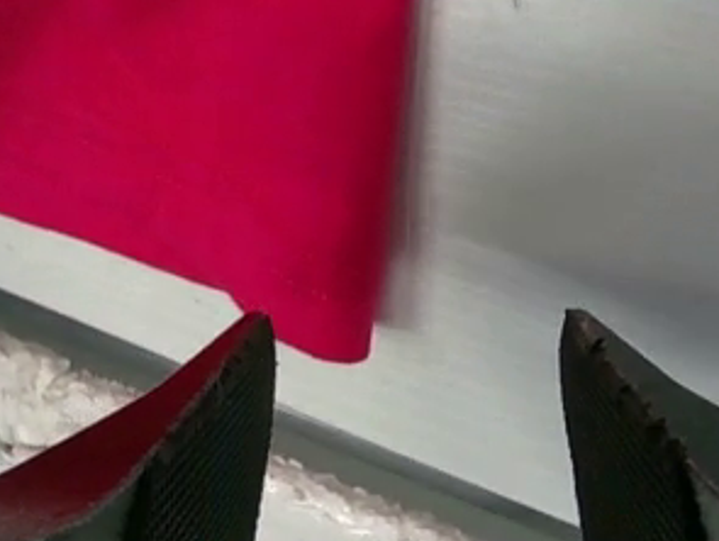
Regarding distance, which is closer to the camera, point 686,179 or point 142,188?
point 686,179

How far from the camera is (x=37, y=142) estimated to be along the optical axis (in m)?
0.205

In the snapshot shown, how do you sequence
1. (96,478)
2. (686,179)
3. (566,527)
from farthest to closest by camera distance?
1. (566,527)
2. (686,179)
3. (96,478)

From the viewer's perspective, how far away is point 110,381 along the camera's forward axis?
24.6 cm

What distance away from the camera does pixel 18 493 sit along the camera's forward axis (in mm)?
86

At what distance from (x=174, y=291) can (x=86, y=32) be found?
0.063 meters

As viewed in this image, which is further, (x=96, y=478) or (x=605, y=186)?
(x=605, y=186)

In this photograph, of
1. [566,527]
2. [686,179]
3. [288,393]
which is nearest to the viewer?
[686,179]

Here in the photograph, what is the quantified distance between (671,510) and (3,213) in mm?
184

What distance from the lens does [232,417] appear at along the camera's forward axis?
11.3cm

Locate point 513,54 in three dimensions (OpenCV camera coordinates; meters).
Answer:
(0.024, -0.034, 0.146)

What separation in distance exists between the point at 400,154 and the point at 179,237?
57 millimetres

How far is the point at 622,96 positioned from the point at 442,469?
0.095m

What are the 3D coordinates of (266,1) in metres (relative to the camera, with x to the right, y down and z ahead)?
(-0.015, -0.045, 0.157)

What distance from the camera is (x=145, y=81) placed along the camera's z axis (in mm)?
181

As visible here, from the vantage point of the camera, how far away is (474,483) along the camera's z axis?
20.1 centimetres

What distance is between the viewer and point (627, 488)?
0.102 m

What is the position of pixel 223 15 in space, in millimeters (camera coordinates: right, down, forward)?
(-23, -44, 163)

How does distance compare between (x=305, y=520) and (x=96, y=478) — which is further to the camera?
(x=305, y=520)

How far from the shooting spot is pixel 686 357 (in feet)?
0.522

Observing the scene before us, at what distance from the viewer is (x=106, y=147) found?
196 mm

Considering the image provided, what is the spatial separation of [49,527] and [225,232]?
118mm

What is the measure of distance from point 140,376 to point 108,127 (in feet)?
0.239
